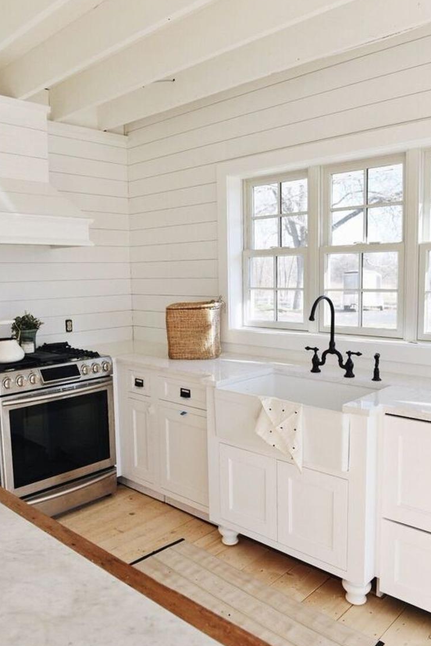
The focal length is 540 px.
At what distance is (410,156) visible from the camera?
2.79m

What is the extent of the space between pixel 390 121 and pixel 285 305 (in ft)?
4.16

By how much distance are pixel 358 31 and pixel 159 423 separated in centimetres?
235

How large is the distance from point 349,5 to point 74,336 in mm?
2729

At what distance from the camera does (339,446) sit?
2275mm

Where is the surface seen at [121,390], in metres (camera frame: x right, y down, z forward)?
(-0.62, 0.45, 3.55)

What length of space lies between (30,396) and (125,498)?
3.19ft

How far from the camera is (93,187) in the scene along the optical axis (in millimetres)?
4035

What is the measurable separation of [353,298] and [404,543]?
1418mm

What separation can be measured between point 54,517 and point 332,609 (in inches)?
67.9

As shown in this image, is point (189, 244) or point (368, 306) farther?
point (189, 244)

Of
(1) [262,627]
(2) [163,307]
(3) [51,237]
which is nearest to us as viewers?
(1) [262,627]

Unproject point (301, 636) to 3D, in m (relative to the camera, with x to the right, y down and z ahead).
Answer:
(0.35, 1.26, 2.16)

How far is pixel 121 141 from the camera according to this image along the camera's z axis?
419 centimetres

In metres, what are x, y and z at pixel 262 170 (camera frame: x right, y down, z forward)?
(0.29, -0.96, 3.38)

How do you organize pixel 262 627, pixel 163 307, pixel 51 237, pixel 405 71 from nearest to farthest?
pixel 262 627 → pixel 405 71 → pixel 51 237 → pixel 163 307

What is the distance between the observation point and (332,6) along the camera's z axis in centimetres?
214

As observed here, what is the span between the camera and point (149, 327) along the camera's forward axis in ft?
13.8

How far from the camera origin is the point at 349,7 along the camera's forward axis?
249 cm

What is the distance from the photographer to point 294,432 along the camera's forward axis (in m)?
2.40

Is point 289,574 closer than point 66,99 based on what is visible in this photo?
Yes

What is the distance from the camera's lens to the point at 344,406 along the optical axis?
226 cm

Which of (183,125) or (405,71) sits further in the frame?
(183,125)
